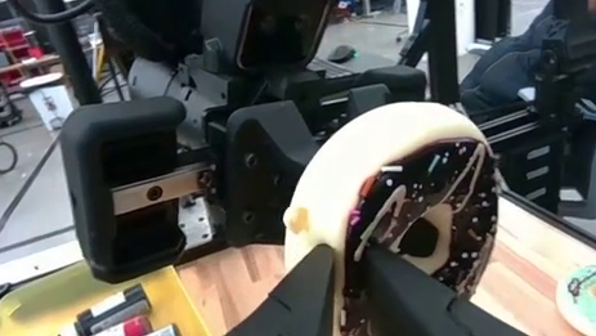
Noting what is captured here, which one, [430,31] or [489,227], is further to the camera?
[430,31]

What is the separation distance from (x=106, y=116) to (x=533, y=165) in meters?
0.725

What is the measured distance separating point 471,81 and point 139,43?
130.6 centimetres

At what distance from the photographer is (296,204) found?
10.6cm

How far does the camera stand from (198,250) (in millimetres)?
583

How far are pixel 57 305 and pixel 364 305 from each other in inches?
20.69

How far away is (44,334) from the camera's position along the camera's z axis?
483 mm

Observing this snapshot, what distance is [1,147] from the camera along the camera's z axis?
444.0cm

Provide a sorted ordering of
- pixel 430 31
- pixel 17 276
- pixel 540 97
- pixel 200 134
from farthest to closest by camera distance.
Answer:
pixel 540 97
pixel 17 276
pixel 430 31
pixel 200 134

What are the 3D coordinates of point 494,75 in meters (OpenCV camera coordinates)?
(0.594, -0.279, 1.243)

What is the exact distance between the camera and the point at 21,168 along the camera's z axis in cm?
400.4

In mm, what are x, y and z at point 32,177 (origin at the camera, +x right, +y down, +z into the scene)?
(-2320, 83, 3708)

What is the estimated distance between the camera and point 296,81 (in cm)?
18.9

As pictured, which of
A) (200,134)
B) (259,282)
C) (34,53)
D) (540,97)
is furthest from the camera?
(34,53)

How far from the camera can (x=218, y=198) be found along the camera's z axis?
169mm

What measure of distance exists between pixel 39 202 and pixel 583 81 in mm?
3511

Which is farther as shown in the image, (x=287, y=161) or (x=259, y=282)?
(x=259, y=282)

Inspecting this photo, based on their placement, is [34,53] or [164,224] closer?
[164,224]

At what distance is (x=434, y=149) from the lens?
104 millimetres

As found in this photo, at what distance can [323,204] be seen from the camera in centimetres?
10.0

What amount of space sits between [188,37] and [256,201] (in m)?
0.110

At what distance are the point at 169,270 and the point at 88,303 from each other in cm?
12.6

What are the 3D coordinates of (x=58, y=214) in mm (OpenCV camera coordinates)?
(-1660, 325, 2926)
